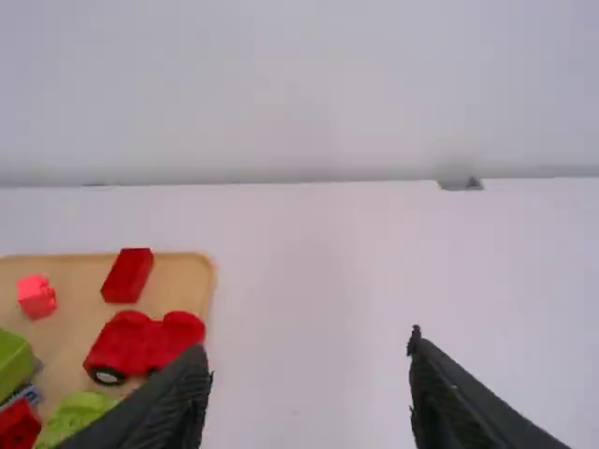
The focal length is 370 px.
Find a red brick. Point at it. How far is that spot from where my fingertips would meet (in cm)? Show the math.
Where the fingertips would meet: at (309, 360), depth ≈ 9.5 cm
Red brick: at (127, 275), depth ≈ 38.2 cm
Ahead = object depth - fingertip depth = 38.2 - 9.5 = 28.7 cm
Right of the fingertips ≈ -18.9 cm
Down from the fingertips ≈ 1.5 cm
Straight-line distance = sqrt(ahead^2 + right^2 + down^2) = sqrt(28.7^2 + (-18.9)^2 + 1.5^2) = 34.4 cm
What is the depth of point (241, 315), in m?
0.37
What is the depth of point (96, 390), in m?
0.31
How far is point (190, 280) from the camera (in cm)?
40.6
